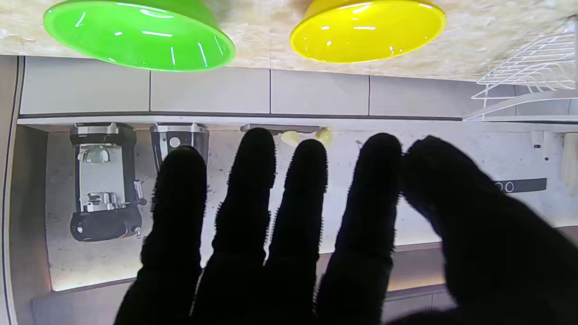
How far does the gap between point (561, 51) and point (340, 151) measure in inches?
15.64

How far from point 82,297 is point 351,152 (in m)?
0.62

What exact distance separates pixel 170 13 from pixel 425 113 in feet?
2.01

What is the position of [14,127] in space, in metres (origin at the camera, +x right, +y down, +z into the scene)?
(-0.465, -0.059, 0.425)

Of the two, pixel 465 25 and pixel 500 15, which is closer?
pixel 500 15

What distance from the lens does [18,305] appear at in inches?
16.83

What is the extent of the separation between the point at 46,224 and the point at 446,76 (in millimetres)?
861

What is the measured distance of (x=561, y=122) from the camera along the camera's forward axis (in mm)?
738

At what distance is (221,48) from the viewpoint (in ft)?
0.92

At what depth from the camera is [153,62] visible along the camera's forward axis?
0.31 meters

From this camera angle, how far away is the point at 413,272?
67.8 cm

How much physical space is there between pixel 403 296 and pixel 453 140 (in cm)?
44.5

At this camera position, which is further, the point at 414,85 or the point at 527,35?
the point at 414,85

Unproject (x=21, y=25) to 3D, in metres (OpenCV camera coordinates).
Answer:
(-0.338, -0.179, 0.316)

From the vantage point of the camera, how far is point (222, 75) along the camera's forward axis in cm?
48.7

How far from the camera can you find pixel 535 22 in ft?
1.02

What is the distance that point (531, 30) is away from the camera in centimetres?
32.9

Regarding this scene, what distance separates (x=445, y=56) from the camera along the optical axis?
43.6cm

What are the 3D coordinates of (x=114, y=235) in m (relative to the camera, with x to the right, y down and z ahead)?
(-0.307, 0.139, 0.459)

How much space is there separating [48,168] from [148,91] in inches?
8.52

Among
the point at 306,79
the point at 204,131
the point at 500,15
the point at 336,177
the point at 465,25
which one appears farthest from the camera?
the point at 336,177

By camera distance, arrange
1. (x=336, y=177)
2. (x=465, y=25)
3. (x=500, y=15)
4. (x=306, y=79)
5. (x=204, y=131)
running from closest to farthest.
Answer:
(x=500, y=15), (x=465, y=25), (x=204, y=131), (x=306, y=79), (x=336, y=177)

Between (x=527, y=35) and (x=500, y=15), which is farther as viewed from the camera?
(x=527, y=35)
